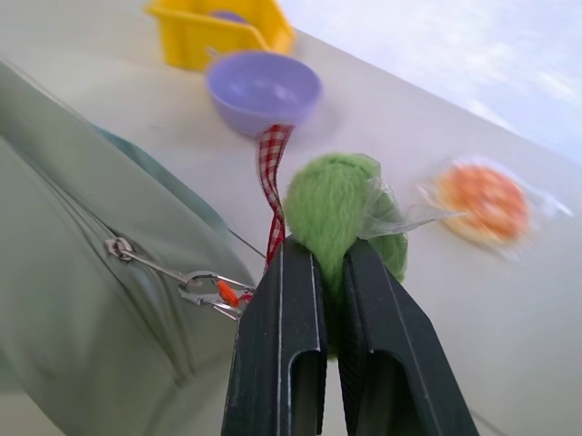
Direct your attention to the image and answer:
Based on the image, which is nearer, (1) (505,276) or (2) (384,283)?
(2) (384,283)

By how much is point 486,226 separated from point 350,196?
34.9 centimetres

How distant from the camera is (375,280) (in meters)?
0.07

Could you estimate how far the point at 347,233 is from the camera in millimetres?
78

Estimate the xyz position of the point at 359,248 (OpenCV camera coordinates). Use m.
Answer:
(0.016, 0.007, 0.076)

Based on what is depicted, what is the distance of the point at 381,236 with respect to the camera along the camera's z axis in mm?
96

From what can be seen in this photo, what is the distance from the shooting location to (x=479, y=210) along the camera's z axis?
0.37 metres

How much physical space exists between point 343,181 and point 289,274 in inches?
1.07

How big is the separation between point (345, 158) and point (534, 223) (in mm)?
412

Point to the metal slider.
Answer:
[118,248]

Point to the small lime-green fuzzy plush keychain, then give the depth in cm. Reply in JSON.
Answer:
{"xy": [338, 209], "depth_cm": 8.0}

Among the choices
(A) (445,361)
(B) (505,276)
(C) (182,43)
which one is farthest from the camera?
(C) (182,43)

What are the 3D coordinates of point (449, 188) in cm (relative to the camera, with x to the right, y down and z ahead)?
(17.9, -3.2, 39.2)

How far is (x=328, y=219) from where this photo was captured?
3.08 inches

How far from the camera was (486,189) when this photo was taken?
0.40 meters

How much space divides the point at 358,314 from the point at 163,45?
0.53 metres

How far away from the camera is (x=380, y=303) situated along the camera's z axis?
0.07m

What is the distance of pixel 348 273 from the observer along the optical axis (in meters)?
0.07
